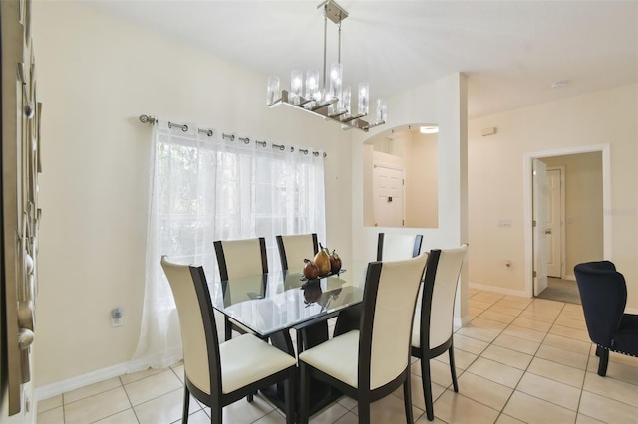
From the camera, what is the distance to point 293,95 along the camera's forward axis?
1.92 metres

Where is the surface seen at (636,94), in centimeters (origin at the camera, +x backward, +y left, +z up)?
(-352, -383, 143)

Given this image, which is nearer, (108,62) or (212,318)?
(212,318)

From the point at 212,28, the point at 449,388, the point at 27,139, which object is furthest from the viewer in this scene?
the point at 212,28

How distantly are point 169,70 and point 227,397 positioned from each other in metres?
2.64

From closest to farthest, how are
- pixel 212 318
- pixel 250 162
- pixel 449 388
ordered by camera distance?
pixel 212 318 → pixel 449 388 → pixel 250 162

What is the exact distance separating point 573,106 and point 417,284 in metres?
4.24

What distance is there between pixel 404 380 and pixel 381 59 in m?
2.84

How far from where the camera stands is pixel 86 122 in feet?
7.13

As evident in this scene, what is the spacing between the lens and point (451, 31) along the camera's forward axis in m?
2.52

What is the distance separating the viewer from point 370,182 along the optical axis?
173 inches

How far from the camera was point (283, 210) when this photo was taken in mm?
3330

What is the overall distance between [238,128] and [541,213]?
4.64 m

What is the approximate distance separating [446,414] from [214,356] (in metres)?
1.49

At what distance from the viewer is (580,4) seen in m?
2.18

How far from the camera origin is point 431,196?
559 cm

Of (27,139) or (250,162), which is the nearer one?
(27,139)

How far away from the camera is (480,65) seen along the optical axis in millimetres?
3096

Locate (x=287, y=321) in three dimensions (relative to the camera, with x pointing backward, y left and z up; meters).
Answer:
(-1.56, 0.17, -0.59)

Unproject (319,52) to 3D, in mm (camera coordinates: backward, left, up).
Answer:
(-2805, -5, 1538)

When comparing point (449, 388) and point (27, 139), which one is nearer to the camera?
point (27, 139)

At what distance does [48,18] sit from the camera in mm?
2047

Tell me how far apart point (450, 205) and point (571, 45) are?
1815 millimetres
